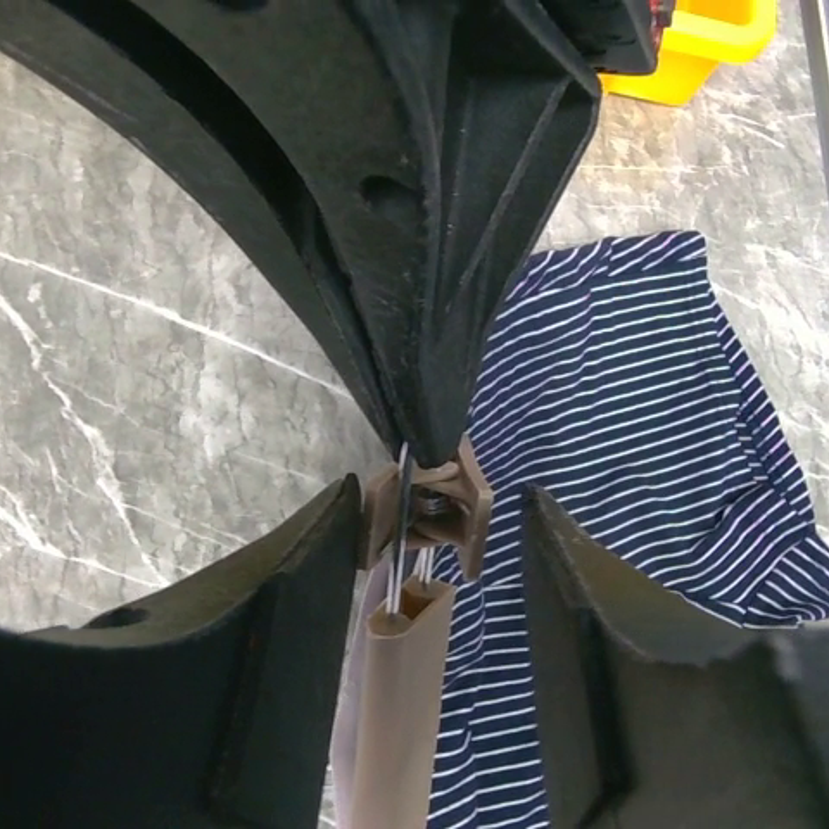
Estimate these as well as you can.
To reach the clip at (453,496), which way would the striped cloth at (620,401) need to slide across the image, right or left? Answer: Left.
To reach where the striped cloth at (620,401) sits, must the clip at (453,496) move closer to the camera or farther from the camera? Answer: Farther.
